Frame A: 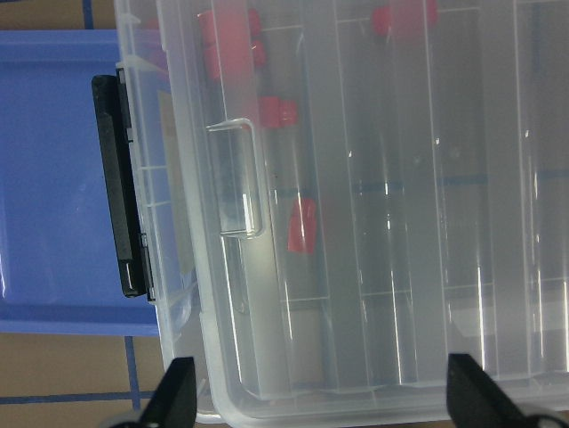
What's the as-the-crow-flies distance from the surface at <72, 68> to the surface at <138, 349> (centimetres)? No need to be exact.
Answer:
roughly 33 centimeters
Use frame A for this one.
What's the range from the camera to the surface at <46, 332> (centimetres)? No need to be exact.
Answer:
It's 46 centimeters away.
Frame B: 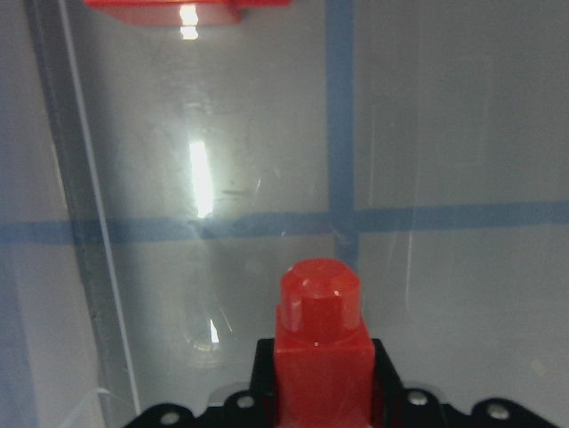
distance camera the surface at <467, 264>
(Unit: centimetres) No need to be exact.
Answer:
Roughly 18 centimeters.
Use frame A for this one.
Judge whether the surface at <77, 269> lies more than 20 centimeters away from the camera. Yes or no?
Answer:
Yes
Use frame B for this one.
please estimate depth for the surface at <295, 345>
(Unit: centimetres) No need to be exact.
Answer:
13 centimeters, roughly.
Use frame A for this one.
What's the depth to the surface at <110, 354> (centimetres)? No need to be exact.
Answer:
Depth: 49 centimeters.
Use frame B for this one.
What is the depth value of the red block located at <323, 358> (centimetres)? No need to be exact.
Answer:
13 centimeters from the camera.
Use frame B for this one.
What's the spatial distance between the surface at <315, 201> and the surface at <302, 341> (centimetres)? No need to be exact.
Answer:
6 centimeters
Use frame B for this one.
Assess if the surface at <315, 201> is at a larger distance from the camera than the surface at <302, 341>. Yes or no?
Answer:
Yes
